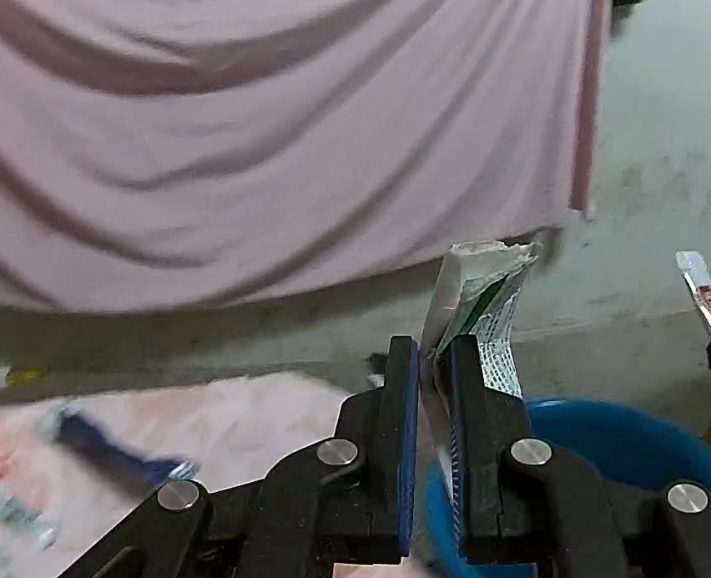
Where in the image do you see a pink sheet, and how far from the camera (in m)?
(224,76), 0.943 m

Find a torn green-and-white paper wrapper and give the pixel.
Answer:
(481, 318)

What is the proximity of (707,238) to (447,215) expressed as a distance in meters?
1.098

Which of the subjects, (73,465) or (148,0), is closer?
(73,465)

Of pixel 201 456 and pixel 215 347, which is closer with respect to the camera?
pixel 201 456

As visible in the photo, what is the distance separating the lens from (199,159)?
986 millimetres

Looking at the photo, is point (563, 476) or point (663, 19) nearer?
point (563, 476)

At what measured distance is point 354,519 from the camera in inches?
2.92

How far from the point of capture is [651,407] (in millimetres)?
1152

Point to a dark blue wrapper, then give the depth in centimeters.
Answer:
(108, 443), 28.6 centimeters

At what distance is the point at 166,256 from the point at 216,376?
350 mm

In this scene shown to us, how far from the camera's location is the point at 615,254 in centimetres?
142.0

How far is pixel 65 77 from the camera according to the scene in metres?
0.855

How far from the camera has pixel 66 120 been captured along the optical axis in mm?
879

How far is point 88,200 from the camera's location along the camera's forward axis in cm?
92.9

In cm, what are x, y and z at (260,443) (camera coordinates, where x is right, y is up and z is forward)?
(-6.6, -10.6, 33.7)

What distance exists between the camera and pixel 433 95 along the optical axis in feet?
3.409

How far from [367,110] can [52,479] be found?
932 millimetres

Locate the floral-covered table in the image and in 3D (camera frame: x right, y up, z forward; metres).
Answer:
(73,538), at (-0.174, -0.154, 0.251)

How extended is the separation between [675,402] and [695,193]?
73.3 centimetres

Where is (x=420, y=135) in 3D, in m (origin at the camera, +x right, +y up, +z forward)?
(0.135, 0.326, 1.054)
